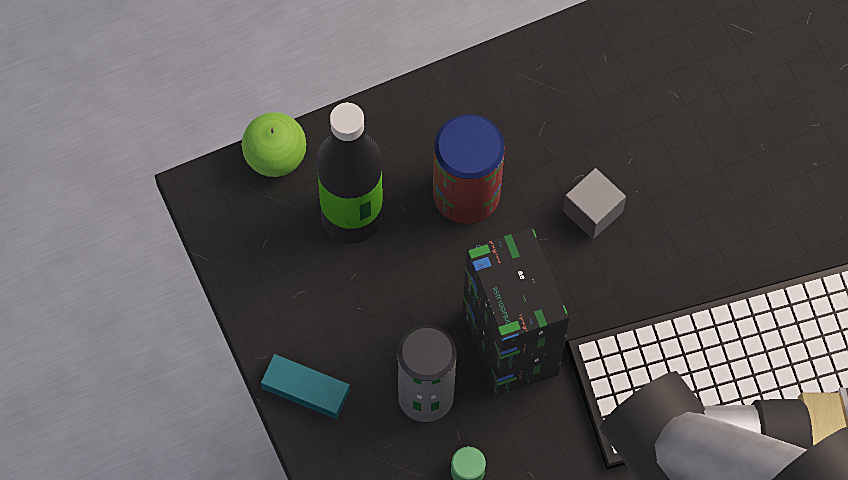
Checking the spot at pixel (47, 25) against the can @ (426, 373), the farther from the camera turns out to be the spot at pixel (47, 25).
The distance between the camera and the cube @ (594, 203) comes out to 236 centimeters.
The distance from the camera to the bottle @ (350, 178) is 224 centimeters.
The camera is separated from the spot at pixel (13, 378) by 296 centimeters.
